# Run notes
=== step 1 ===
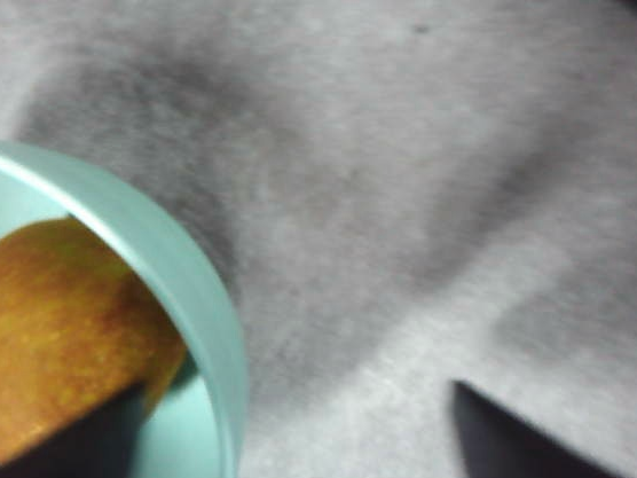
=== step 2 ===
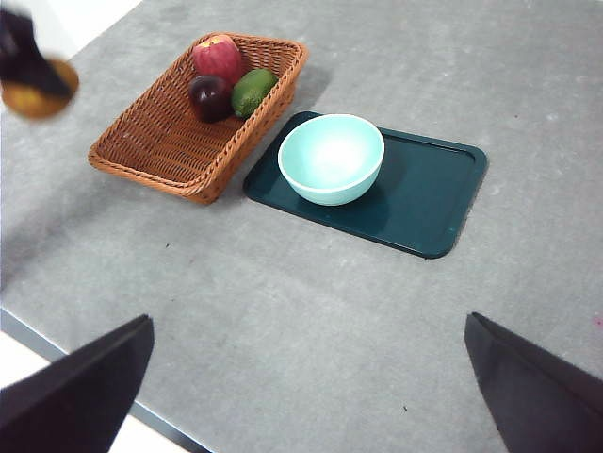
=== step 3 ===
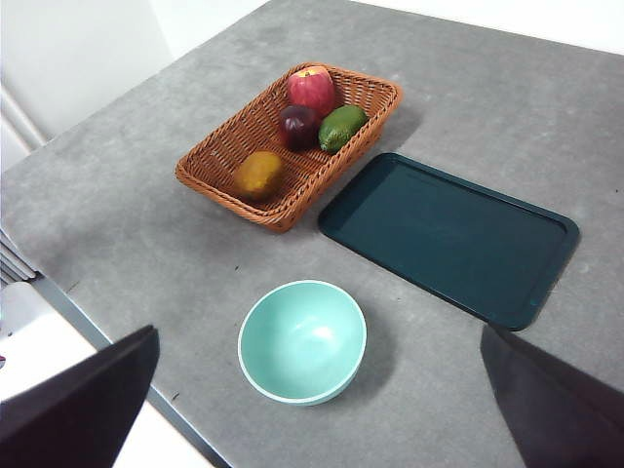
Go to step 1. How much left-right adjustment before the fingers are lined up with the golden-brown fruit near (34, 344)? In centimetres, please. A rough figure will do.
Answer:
5cm to the left.
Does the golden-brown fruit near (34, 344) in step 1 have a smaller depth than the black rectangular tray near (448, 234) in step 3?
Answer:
Yep.
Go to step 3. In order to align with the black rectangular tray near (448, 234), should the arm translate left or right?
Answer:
Right.
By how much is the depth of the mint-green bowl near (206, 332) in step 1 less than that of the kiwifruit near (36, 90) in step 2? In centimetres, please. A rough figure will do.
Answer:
29cm.
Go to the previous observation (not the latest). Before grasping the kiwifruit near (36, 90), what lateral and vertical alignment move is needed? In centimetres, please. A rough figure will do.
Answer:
25cm to the left, 5cm up.
